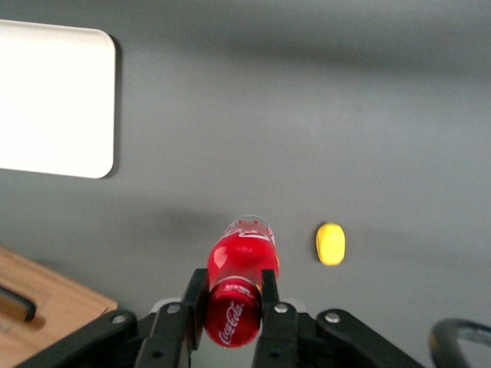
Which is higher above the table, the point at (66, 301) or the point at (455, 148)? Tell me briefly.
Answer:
The point at (66, 301) is higher.
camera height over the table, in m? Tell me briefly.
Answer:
The camera is at 0.553 meters.
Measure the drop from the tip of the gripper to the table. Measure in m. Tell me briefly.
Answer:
The drop is 0.410 meters.
